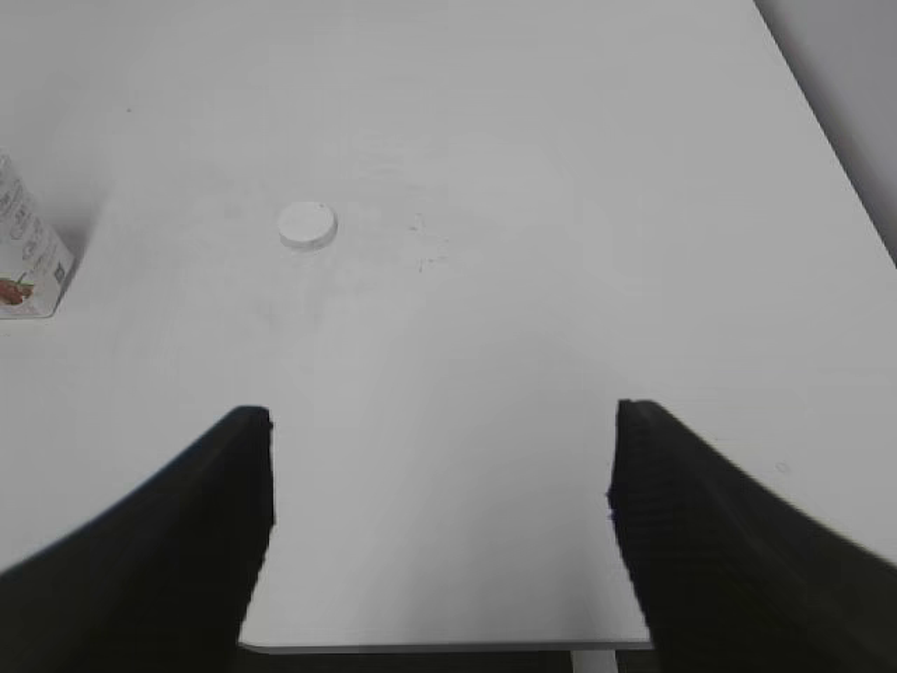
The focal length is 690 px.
(1) How much jaw opening does the cap located at (309, 226) require?
Solution: 41 mm
(2) Find which of the bottle located at (27, 260) and the cap located at (309, 226) lies farther from the camera.
Solution: the cap
(3) The cap located at (309, 226) to the bottle located at (27, 260), how far?
Solution: 168 mm
